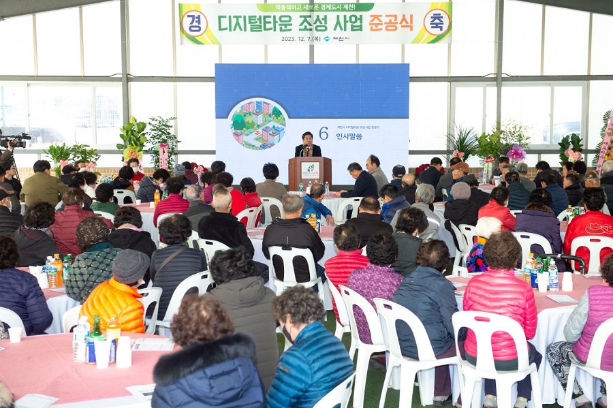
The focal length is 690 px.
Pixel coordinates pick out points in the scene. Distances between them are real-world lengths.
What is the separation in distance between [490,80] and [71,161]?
961cm

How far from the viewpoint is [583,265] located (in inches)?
207

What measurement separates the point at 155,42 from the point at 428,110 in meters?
6.41

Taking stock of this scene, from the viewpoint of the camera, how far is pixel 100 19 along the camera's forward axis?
15664 millimetres

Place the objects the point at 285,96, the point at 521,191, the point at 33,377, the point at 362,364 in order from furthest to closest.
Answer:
the point at 285,96 > the point at 521,191 > the point at 362,364 > the point at 33,377

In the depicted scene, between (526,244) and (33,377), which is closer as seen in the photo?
(33,377)

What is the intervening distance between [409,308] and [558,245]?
294cm

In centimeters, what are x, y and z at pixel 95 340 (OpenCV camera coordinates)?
(-98, 63, 320)

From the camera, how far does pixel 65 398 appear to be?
9.22 feet

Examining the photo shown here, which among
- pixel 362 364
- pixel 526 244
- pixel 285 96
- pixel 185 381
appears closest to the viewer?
pixel 185 381

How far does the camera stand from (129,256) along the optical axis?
3.80 meters

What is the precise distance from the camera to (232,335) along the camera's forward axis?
2.47m

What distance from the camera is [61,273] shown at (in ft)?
16.5

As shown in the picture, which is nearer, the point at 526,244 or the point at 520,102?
the point at 526,244

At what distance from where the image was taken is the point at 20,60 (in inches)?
614

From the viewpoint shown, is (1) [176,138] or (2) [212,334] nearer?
(2) [212,334]

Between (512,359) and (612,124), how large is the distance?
10426 millimetres

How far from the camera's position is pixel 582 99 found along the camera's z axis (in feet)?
52.3

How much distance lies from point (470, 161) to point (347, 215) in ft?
21.6

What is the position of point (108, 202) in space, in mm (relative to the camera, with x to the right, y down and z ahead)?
(-2284, -16, 7969)

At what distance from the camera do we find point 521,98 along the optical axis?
15844 mm

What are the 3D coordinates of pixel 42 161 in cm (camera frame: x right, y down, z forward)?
(-367, -59, 959)

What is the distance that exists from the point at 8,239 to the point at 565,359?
11.2 feet
